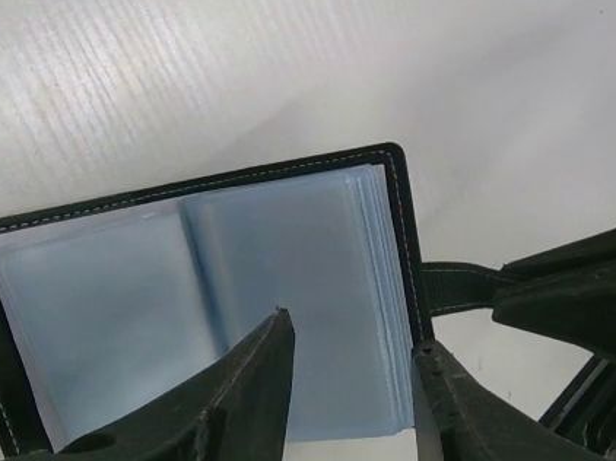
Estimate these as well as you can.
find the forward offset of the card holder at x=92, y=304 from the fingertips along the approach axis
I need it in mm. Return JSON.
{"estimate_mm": 26}

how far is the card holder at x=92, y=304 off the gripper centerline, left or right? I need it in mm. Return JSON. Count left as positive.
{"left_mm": 81}

